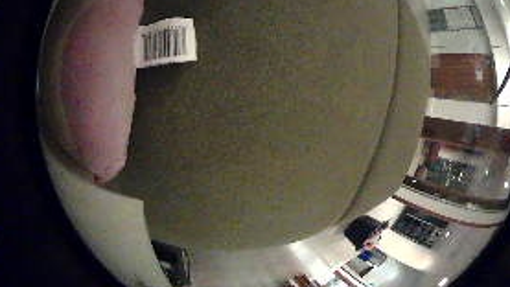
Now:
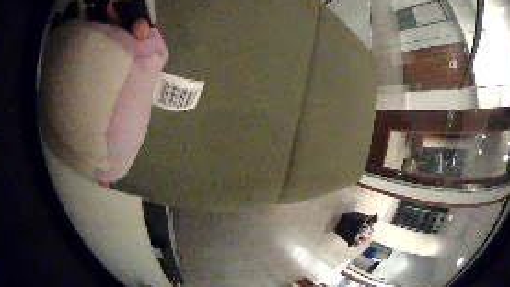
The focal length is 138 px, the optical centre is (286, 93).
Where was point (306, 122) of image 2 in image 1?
[388, 129]
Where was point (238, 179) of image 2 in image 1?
[306, 216]
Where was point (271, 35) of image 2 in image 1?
[366, 2]
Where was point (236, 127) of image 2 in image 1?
[324, 144]
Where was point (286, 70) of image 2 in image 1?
[380, 56]
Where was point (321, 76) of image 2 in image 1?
[402, 70]
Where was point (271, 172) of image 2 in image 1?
[344, 198]
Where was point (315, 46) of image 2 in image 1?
[398, 32]
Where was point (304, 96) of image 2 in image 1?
[390, 95]
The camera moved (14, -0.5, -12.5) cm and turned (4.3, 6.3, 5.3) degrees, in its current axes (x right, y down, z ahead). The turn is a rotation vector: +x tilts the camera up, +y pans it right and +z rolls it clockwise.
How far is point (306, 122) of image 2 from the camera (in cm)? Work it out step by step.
In image 1: (388, 129)
Lens distortion: too large to triangulate
Depth by eye ≈ 39.3 cm
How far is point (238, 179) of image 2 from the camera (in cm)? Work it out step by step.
In image 1: (306, 216)
Lens distortion: too large to triangulate
Depth by eye ≈ 27.4 cm
